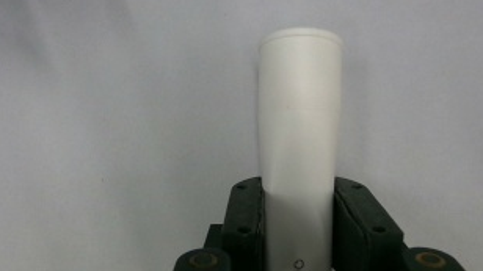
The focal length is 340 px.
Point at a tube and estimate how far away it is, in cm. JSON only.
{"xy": [300, 143], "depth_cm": 8.6}
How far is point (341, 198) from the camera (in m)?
0.086
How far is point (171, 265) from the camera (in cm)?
11.4
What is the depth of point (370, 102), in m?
0.112
